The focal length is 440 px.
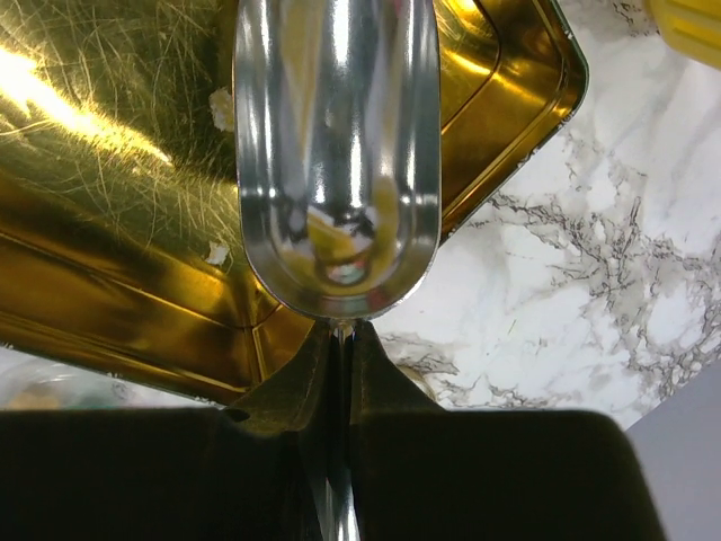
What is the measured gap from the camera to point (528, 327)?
298 millimetres

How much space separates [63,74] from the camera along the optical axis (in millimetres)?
133

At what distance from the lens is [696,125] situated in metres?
0.235

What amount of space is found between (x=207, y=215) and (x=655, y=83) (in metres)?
0.216

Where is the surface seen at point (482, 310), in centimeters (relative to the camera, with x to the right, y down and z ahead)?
(7.3, 2.3, 27.0)

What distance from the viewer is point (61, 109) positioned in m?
0.138

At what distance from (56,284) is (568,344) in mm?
316

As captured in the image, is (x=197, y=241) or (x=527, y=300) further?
(x=527, y=300)

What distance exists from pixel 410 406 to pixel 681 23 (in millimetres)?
185

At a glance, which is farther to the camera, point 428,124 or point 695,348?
point 695,348

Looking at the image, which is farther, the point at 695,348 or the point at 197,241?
the point at 695,348

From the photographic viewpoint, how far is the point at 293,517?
0.202ft

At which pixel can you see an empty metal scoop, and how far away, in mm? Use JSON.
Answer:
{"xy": [335, 158], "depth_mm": 117}

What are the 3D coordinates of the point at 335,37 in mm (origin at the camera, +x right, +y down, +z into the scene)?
(-7, -56, 105)

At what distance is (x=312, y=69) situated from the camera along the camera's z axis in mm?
109

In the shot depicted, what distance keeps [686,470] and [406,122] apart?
1.762 ft

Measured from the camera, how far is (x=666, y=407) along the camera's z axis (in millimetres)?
473

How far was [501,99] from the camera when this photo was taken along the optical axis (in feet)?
0.515
